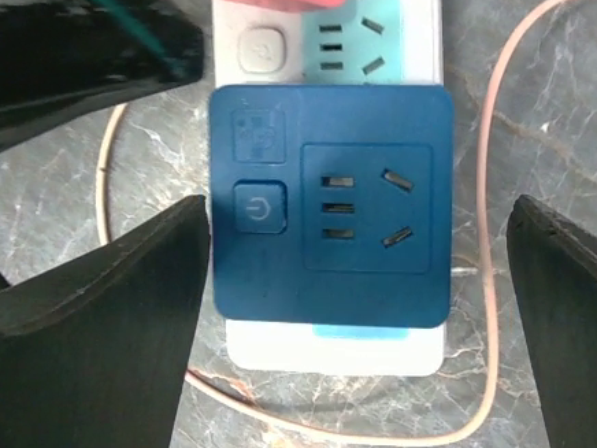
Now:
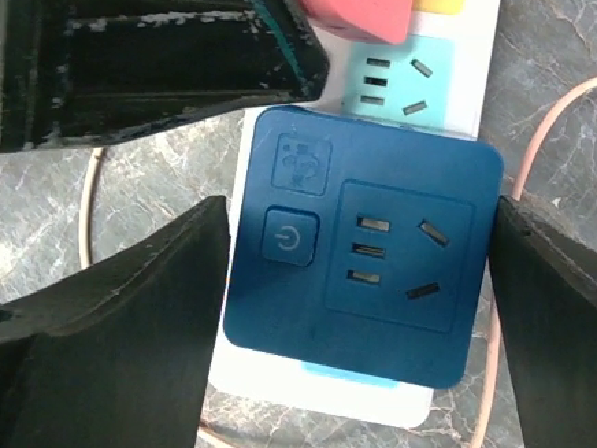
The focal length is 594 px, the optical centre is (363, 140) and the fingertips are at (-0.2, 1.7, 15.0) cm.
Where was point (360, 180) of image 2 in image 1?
[318, 142]
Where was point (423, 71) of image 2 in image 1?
[375, 28]
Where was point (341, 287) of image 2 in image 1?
[319, 247]
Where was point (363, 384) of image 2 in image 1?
[375, 339]
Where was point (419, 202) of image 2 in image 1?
[378, 152]
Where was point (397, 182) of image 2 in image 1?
[353, 138]
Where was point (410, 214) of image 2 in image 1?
[371, 166]
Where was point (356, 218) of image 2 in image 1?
[321, 179]
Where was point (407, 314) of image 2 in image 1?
[386, 262]
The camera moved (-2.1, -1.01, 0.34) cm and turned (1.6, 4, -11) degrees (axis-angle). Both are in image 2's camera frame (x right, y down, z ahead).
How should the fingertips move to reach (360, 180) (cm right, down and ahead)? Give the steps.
Match in image 1: (318, 142)
Lens distortion: small
Corrected for the turn = (318, 142) rotated by (-1.6, -4, 11) degrees = (275, 146)
Parallax in x = 275 - 360 = -85 px
Pixels from centre = 275 - 363 = -88 px
Depth = (focal length × move right - pixels from centre × move ahead) / parallax = (594 × (-2.1) - (-88) × 0.34) / (-85) = (-1247.4 - (-29.92)) / (-85) = -1217.48 / (-85) = 14.3 cm
Right of the camera = (x - centre x) × depth / focal length = (360 - 363) × 14.3 / 594 = -0.1 cm
Down from the camera = (y - centre y) × depth / focal length = (180 - 140) × 14.3 / 594 = 1.0 cm
Offset = (right, down, depth) - fingertips = (-0.1, 1.0, 14.3) - (-0.2, 1.7, 15.0) = (0.1, -0.7, -0.7) cm
Between the fingers? yes
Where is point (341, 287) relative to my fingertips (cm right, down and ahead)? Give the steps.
Match in image 1: (319, 247)
Lens distortion: small
Corrected for the turn = (319, 247) rotated by (-1.6, -4, 11) degrees = (255, 251)
Parallax in x = 255 - 341 = -86 px
Pixels from centre = 255 - 363 = -108 px
Depth = (focal length × move right - pixels from centre × move ahead) / parallax = (594 × (-2.1) - (-108) × 0.34) / (-86) = (-1247.4 - (-36.72)) / (-86) = -1210.68 / (-86) = 14.1 cm
Right of the camera = (x - centre x) × depth / focal length = (341 - 363) × 14.1 / 594 = -0.5 cm
Down from the camera = (y - centre y) × depth / focal length = (287 - 140) × 14.1 / 594 = 3.5 cm
Offset = (right, down, depth) - fingertips = (-0.5, 3.5, 14.1) - (-0.2, 1.7, 15.0) = (-0.3, 1.8, -0.9) cm
Between the fingers? yes
